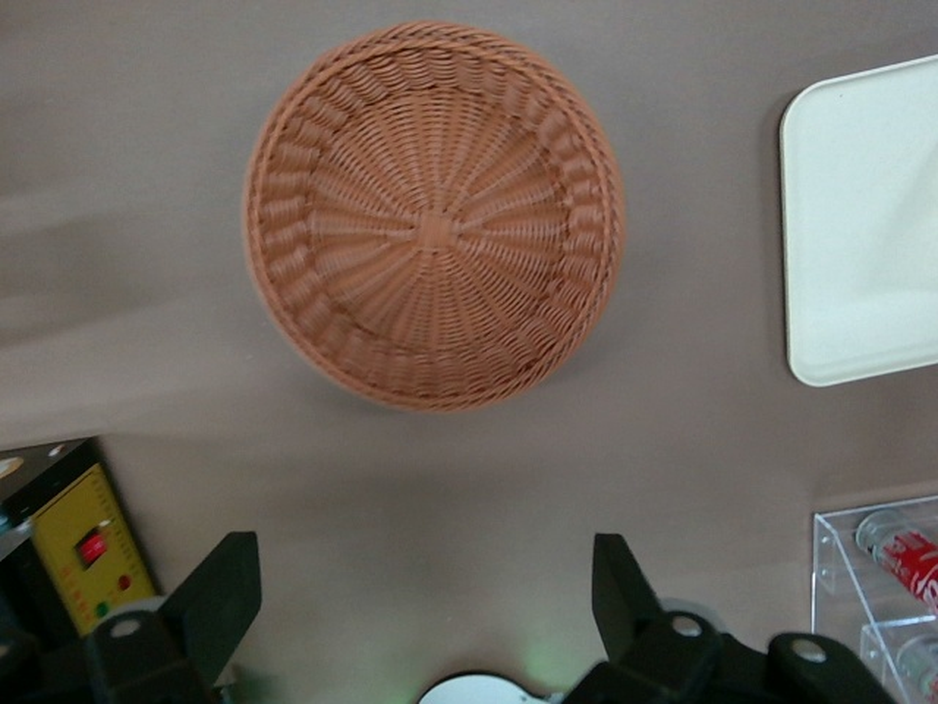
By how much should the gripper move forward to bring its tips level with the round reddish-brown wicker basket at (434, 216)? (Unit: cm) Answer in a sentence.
The gripper's remaining advance to be level with the round reddish-brown wicker basket is 33.4 cm.
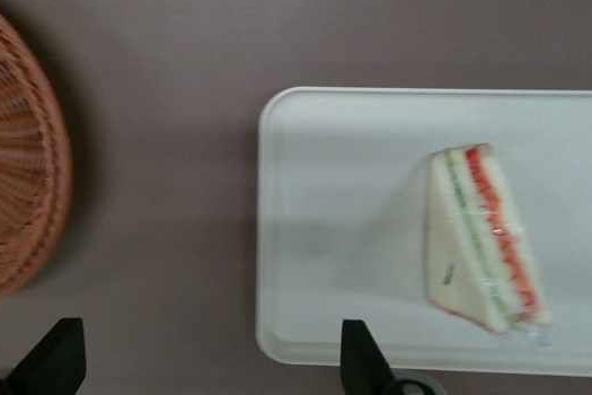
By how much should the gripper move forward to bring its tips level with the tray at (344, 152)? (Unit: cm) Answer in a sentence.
The gripper's remaining advance to be level with the tray is 22.2 cm.
